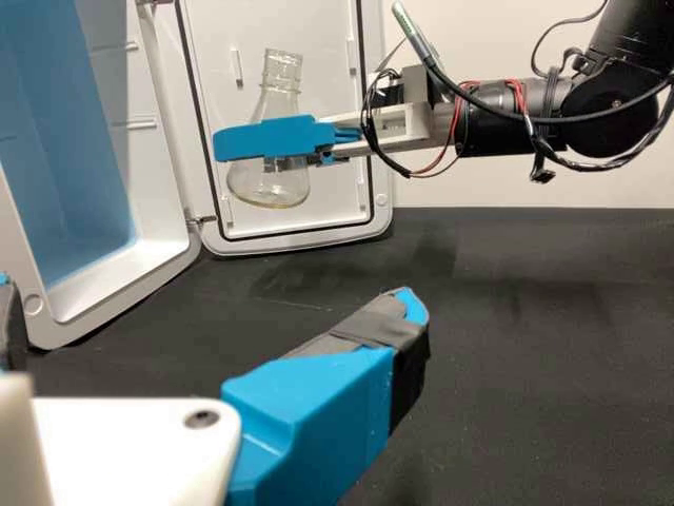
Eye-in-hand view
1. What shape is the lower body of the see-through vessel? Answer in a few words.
Roughly conical, wider at the bottom
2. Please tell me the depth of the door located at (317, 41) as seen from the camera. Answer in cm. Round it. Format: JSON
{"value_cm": 58}
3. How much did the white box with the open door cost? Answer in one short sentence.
The photo doesn't show what the box cost, so I can't tell.
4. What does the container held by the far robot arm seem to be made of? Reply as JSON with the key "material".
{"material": "clear glass or plastic"}
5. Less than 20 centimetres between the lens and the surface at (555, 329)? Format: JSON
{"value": false}
